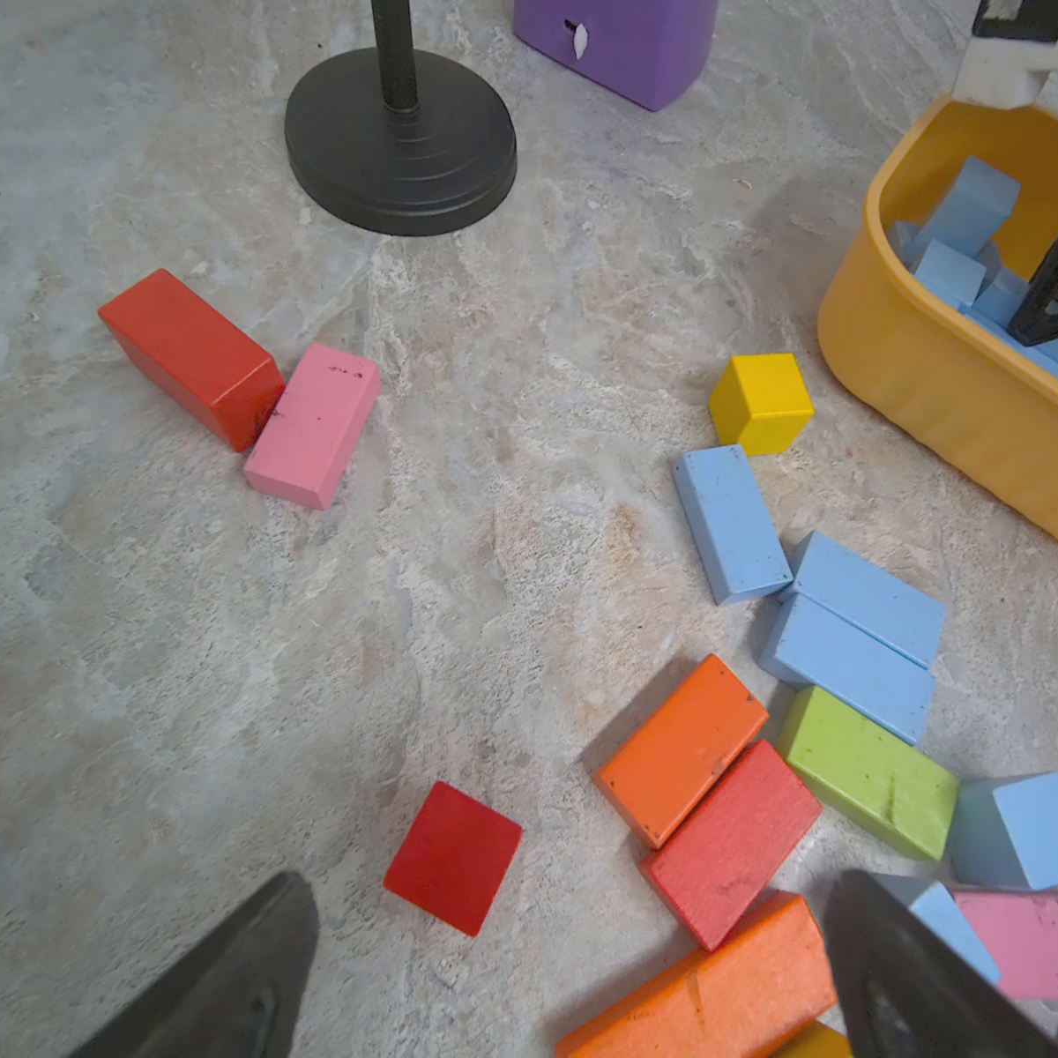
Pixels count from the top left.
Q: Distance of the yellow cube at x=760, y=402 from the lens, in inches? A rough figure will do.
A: approx. 9 in
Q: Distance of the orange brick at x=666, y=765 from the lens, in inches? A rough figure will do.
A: approx. 8 in
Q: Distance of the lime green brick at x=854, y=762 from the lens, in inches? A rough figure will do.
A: approx. 8 in
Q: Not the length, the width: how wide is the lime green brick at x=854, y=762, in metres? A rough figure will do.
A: approx. 0.03 m
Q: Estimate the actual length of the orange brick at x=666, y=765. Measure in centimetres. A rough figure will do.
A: approx. 6 cm
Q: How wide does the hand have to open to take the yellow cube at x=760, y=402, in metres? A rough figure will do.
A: approx. 0.04 m
